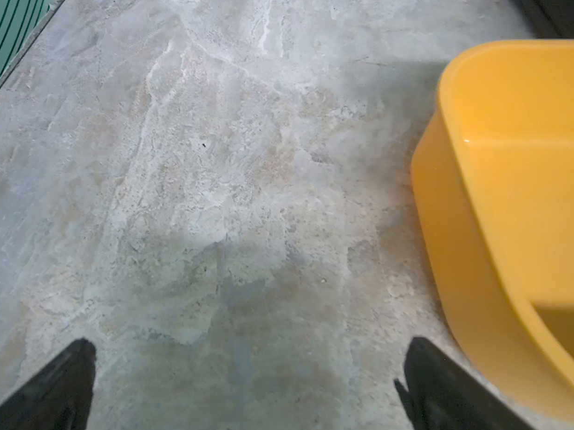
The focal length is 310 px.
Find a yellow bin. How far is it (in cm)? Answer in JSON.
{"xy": [556, 160], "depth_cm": 19.5}
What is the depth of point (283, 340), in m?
0.154
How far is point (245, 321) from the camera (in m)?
0.159
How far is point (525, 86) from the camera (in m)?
0.174
